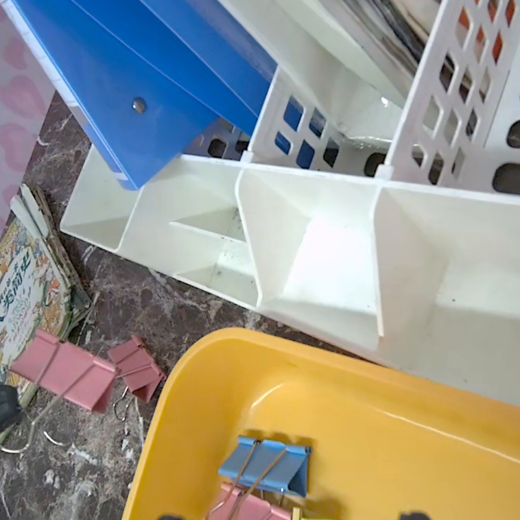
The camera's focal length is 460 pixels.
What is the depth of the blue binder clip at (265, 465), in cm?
24.8
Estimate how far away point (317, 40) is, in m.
0.224
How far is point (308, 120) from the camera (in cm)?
26.2
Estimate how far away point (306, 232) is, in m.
0.278
